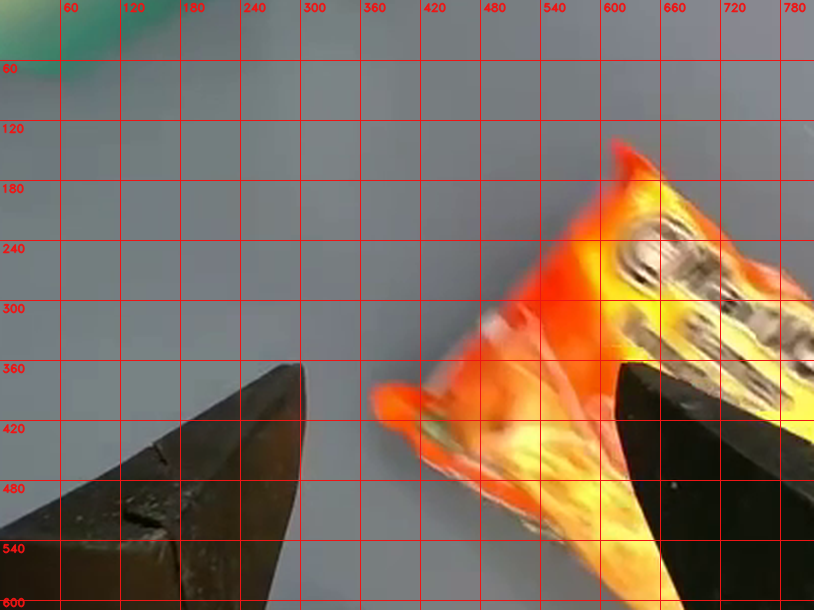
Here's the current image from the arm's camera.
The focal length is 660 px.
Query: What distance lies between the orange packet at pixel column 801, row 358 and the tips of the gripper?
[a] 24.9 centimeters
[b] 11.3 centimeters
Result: [b] 11.3 centimeters
